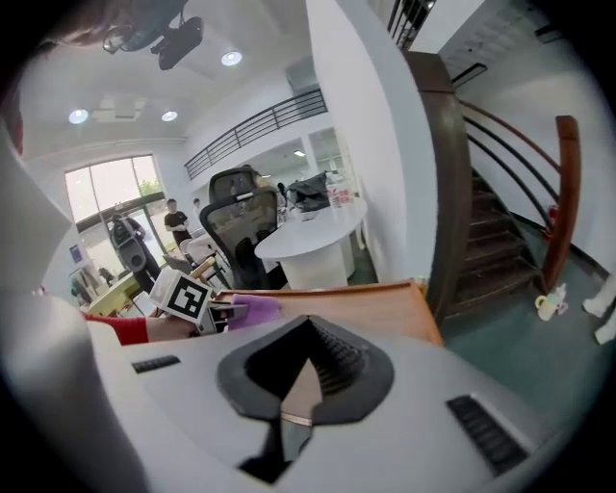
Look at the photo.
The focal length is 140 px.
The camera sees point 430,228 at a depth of 36.9cm.
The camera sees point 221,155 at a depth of 404.9cm.
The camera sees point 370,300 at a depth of 30.9cm.
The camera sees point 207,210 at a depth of 63.0cm.
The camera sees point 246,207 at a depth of 78.7cm.
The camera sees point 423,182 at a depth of 32.2cm.
